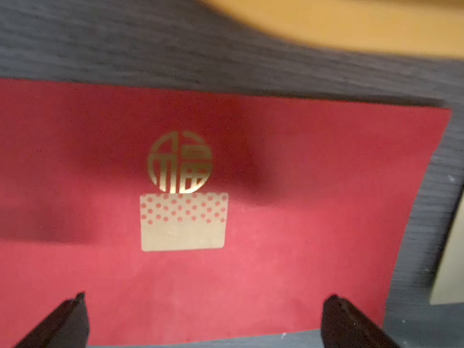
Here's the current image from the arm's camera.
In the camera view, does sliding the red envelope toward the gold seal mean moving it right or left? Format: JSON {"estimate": "right"}
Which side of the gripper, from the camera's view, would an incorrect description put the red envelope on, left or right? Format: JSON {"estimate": "right"}
